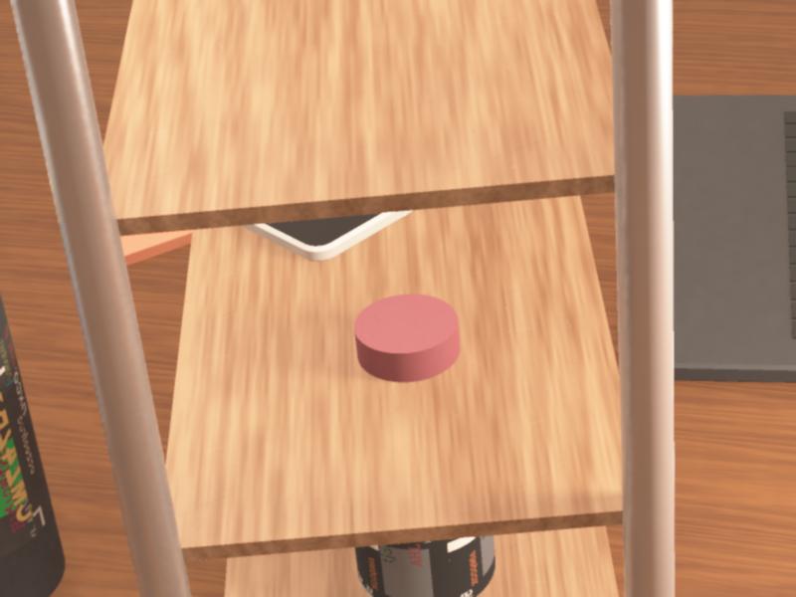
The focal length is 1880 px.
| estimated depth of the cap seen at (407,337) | 80 centimetres |
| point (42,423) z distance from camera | 107 centimetres |
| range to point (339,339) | 84 centimetres |
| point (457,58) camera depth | 72 centimetres |
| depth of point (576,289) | 85 centimetres |
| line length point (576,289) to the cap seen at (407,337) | 9 centimetres |
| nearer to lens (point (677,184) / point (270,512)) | point (270,512) |
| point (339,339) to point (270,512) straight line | 12 centimetres |
